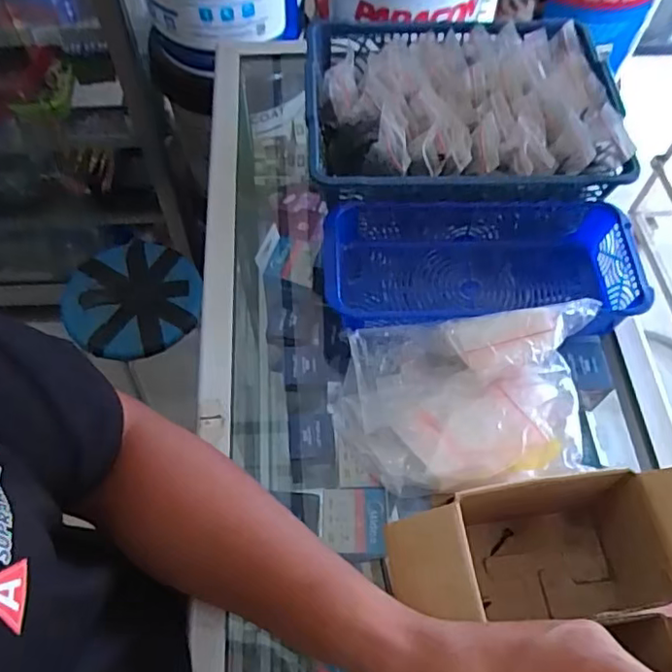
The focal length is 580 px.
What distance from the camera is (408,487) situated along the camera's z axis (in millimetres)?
429

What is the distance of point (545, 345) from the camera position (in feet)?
1.455

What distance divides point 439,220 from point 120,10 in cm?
91.1

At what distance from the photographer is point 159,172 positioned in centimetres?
145.3

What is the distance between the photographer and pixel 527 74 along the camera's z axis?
591 millimetres

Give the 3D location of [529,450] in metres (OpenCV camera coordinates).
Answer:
(0.140, 0.084, 0.416)

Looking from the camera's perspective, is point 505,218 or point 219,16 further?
point 219,16

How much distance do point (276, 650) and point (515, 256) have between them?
0.595m

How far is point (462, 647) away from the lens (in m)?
0.263

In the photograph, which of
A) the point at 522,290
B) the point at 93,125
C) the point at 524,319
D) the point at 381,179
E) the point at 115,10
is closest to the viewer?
the point at 524,319

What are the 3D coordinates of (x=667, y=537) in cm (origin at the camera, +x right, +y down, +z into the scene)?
(20.2, 12.4, 34.7)

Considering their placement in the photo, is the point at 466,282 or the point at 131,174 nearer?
the point at 466,282

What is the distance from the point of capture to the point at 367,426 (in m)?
0.456

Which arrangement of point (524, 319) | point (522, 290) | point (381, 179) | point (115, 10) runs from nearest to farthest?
point (524, 319)
point (381, 179)
point (522, 290)
point (115, 10)

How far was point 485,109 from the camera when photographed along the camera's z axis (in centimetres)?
58.2

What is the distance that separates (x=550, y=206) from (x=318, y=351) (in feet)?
0.965

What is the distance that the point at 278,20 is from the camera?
966 millimetres

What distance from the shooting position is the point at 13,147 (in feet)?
4.724

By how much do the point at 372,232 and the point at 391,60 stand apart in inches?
7.56

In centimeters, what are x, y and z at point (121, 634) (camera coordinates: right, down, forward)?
(-12.3, 17.2, 31.8)

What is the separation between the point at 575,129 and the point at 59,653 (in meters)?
0.565

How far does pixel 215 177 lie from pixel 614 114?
2.629 feet
